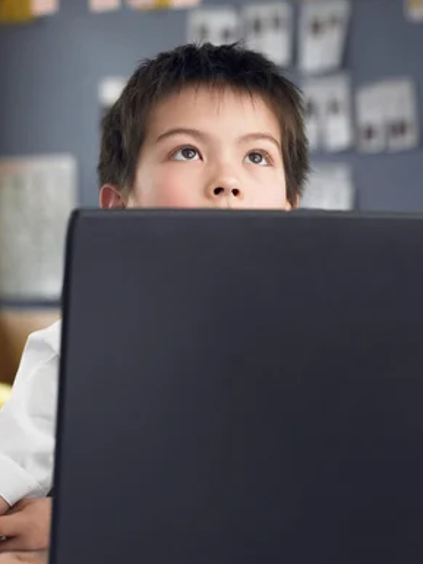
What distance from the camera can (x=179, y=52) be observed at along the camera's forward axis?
110cm

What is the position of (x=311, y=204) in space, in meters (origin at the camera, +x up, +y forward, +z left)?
(0.28, 4.27, -0.36)

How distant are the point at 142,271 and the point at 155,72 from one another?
51 cm

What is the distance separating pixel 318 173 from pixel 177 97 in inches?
126

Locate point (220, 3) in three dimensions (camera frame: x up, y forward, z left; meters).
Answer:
(1.03, 4.30, -0.03)

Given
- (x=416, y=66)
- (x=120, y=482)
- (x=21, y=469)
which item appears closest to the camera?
(x=120, y=482)

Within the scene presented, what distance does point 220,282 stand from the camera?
24.5 inches

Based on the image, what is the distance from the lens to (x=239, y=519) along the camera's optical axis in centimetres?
65

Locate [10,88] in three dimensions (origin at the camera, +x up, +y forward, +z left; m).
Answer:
(0.77, 4.63, 0.80)

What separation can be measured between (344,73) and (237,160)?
3254 mm

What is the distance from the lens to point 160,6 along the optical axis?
4.39m

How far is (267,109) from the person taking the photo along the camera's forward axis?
3.50ft

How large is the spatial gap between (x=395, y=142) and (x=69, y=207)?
129 cm

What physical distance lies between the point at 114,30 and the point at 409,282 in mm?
3959

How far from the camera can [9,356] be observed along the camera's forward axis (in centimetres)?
451

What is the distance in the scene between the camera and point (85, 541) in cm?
62

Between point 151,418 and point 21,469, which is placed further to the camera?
point 21,469

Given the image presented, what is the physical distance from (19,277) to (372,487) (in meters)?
4.02

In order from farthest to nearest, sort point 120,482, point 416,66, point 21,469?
point 416,66 → point 21,469 → point 120,482

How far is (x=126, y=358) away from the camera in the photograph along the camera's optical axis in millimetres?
615

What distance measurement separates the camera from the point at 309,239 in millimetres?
631

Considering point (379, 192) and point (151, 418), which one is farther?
point (379, 192)
